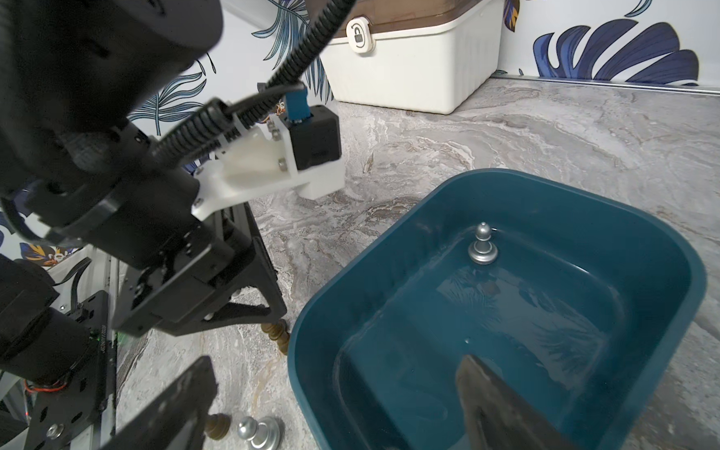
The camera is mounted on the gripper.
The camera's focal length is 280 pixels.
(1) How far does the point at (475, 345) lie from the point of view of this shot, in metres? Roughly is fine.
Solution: 0.23 metres
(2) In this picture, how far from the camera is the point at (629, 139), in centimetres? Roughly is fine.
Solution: 34 centimetres
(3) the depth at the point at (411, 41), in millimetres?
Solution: 425 millimetres
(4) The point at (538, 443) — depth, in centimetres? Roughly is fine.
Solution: 7 centimetres
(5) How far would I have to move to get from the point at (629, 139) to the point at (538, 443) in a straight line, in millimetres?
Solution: 415 millimetres
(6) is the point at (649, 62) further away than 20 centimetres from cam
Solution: yes
